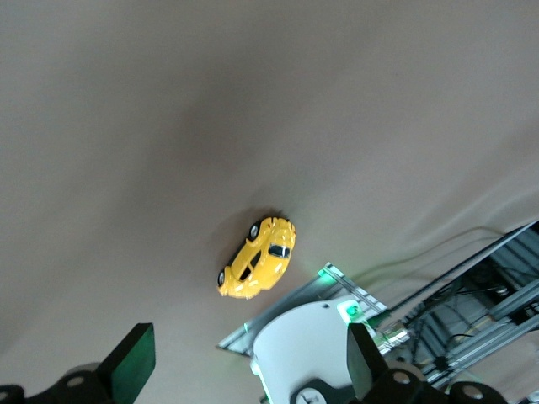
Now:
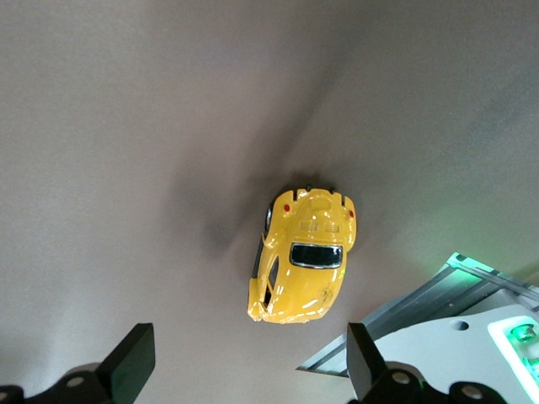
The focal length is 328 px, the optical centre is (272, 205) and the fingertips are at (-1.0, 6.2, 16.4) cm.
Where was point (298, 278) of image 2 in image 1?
[270, 262]
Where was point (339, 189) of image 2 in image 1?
[290, 220]
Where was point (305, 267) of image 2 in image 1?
[275, 256]
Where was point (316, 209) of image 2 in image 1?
[282, 228]
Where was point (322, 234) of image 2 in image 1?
[283, 241]
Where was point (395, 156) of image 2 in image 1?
[315, 208]
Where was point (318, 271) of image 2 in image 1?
[279, 260]
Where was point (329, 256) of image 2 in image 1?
[285, 252]
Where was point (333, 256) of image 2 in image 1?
[287, 252]
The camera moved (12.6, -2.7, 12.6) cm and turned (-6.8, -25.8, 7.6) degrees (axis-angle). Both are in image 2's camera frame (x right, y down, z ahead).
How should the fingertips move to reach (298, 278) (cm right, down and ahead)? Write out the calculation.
Same point in image 1: (270, 262)
Lens distortion: small
Without the rotation = (270, 262) rotated by (6.8, 25.8, -7.6) degrees = (433, 215)
Parallax in x = 433 − 298 = 135 px
Pixels from centre = 433 − 272 = 161 px
Depth = (focal length × move right − pixels from centre × move ahead) / parallax = (328 × 12.6 − 161 × 12.6) / 135 = (4132.8 − 2028.6) / 135 = 2104.2 / 135 = 15.6 cm
Right of the camera = (x − centre x) × depth / focal length = (298 − 272) × 15.6 / 328 = 1.2 cm
Down from the camera = (y − centre y) × depth / focal length = (278 − 205) × 15.6 / 328 = 3.5 cm
From the fingertips = (right, down, depth) − fingertips = (1.2, 3.5, 15.6) − (-1.0, 6.2, 16.4) = (2.2, -2.7, -0.8) cm
Between the fingers? no
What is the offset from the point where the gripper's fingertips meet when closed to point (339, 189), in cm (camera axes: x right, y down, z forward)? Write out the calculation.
Same point in image 1: (290, 220)
Lens distortion: small
Without the rotation = (290, 220) rotated by (6.8, 25.8, -7.6) degrees = (453, 166)
Parallax in x = 453 − 339 = 114 px
Pixels from centre = 453 − 272 = 181 px
Depth = (focal length × move right − pixels from centre × move ahead) / parallax = (328 × 12.6 − 181 × 12.6) / 114 = (4132.8 − 2280.6) / 114 = 1852.2 / 114 = 16.2 cm
Right of the camera = (x − centre x) × depth / focal length = (339 − 272) × 16.2 / 328 = 3.3 cm
Down from the camera = (y − centre y) × depth / focal length = (189 − 205) × 16.2 / 328 = -0.8 cm
From the fingertips = (right, down, depth) − fingertips = (3.3, -0.8, 16.2) − (-1.0, 6.2, 16.4) = (4.3, -7.0, -0.2) cm
Between the fingers? no
